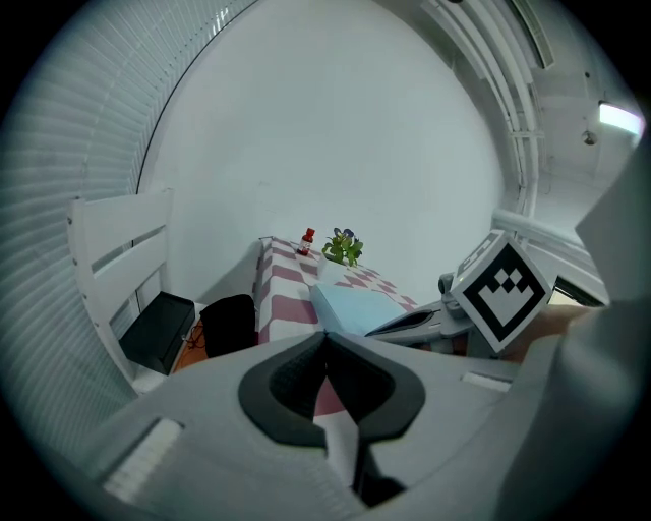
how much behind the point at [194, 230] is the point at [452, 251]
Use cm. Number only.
67.4

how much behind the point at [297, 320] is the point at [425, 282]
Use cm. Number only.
97.6

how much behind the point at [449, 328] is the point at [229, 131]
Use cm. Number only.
33.5

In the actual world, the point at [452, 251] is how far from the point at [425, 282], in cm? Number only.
41.4

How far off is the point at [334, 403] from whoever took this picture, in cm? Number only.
15.3

